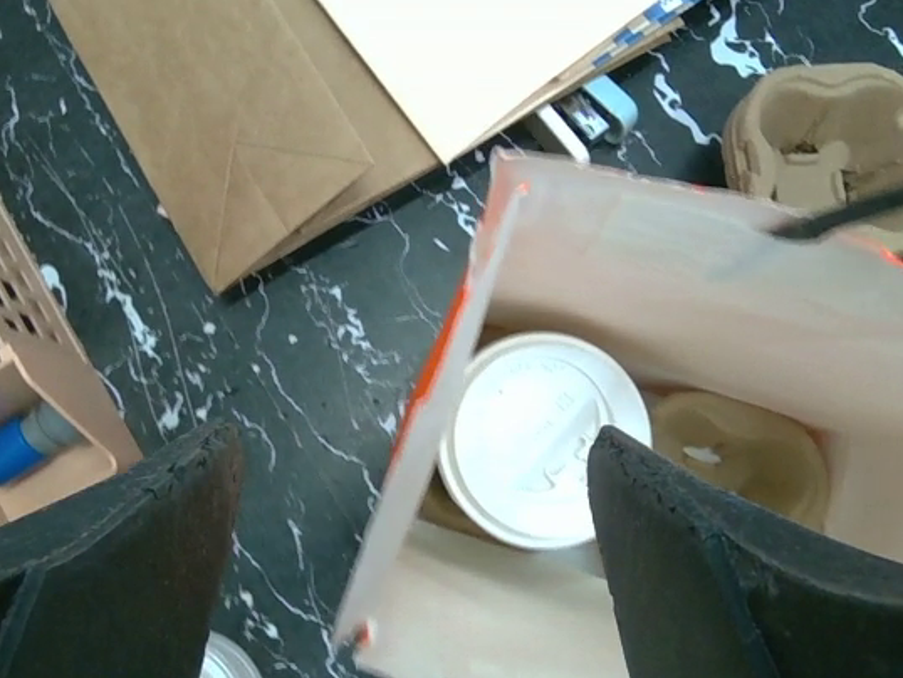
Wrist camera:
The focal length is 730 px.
- Counting everything to the gripper's right as seen by the camera, is the white lid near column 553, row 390 one of the things counted?
Options: yes | no
- yes
- To centre the brown cup carrier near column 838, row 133 in a zoomed-in view, which direction should the image itself be dragged, right or left?
Options: right | left
- left
- Is it true that the brown cup carrier is anywhere but the left half of the image?
Options: no | yes
- yes
- In the camera image, which side of the white lid, right or left, is the one farther from the gripper?
Options: right | left
- right
- Measuring distance in pixels from the image's bottom edge, which of the white lid or the brown cup carrier is closer?
Options: the brown cup carrier | the white lid
- the white lid
